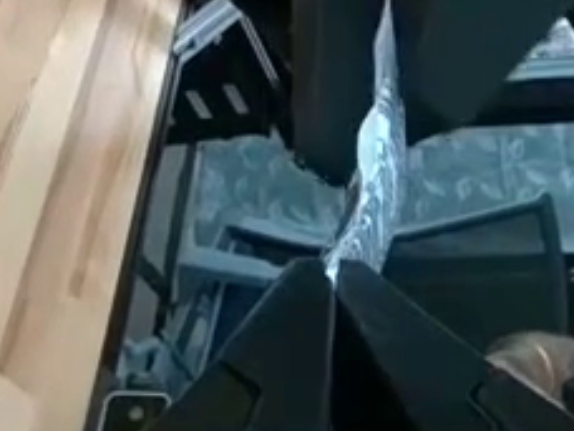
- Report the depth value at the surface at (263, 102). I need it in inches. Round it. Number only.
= 33
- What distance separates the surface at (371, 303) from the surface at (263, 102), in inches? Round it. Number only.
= 30
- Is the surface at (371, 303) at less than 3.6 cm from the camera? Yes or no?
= No.
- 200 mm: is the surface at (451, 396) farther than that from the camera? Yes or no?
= No.
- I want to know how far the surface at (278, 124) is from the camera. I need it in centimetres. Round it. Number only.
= 87
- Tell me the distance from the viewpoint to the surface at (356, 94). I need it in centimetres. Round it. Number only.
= 16
